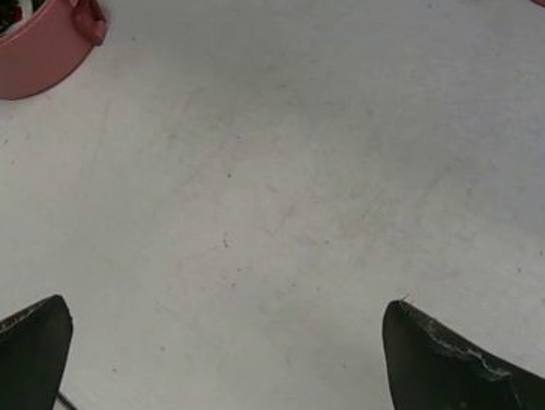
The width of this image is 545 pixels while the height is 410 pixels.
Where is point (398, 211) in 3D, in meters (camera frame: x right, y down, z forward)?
(0.086, 0.005, 0.409)

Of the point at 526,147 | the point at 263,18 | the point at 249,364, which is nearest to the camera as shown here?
the point at 249,364

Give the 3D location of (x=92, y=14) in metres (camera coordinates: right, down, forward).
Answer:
(-0.165, -0.174, 0.545)

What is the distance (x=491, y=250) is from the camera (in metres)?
0.38

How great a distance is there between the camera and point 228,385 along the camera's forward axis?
1.238ft

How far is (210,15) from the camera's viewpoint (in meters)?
0.54

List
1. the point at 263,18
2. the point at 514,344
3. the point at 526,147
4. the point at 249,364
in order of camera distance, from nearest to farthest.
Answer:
1. the point at 514,344
2. the point at 249,364
3. the point at 526,147
4. the point at 263,18

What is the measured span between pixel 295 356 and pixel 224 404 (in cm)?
5.5

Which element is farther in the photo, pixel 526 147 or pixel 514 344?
pixel 526 147

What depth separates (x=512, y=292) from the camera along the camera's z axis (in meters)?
0.36

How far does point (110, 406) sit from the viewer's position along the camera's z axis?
38.9 cm

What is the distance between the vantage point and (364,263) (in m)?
0.40

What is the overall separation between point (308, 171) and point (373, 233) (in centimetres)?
7.0

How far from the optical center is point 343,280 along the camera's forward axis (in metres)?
0.39

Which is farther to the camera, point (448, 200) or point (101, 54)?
point (101, 54)

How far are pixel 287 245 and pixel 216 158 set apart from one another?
0.10 metres

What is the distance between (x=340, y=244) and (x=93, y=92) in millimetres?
273

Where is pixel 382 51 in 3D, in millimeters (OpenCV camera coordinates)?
(86, -120, 475)

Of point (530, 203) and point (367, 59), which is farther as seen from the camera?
point (367, 59)

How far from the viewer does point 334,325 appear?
38.1cm

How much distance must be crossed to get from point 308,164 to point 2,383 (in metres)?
0.35

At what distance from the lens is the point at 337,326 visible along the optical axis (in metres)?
0.38

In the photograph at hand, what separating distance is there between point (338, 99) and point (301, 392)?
0.23 meters
